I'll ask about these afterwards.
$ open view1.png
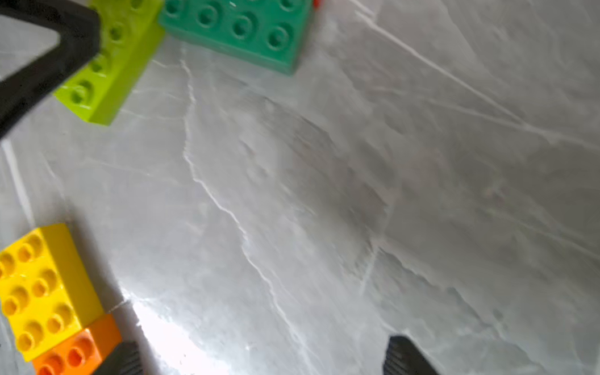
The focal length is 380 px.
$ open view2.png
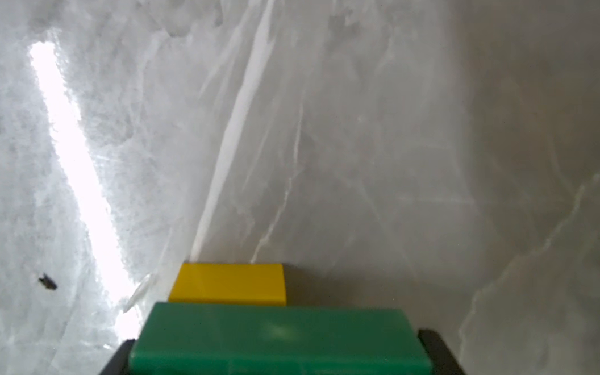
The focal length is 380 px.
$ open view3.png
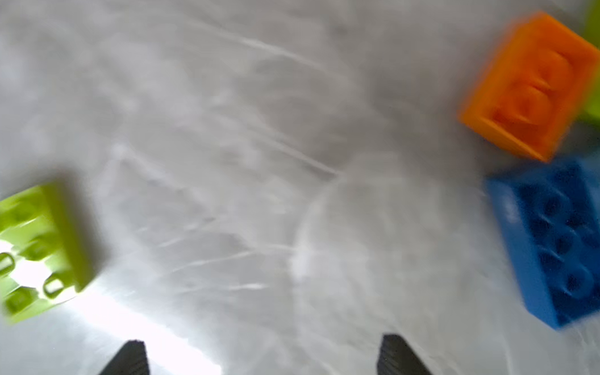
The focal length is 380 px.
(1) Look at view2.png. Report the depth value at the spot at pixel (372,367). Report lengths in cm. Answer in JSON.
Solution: {"estimate_cm": 8.4}
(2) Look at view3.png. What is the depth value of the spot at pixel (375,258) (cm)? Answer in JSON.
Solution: {"estimate_cm": 19.5}
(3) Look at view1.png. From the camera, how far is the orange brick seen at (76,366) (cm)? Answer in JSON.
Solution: {"estimate_cm": 16.5}
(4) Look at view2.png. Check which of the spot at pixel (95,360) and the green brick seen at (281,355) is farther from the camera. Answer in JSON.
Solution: {"estimate": "spot at pixel (95,360)"}
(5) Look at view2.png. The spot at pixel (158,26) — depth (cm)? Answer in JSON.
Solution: {"estimate_cm": 10.1}
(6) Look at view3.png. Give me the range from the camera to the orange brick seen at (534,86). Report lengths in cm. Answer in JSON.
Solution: {"estimate_cm": 17.1}
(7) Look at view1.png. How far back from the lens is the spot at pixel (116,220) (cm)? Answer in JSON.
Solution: {"estimate_cm": 18.4}
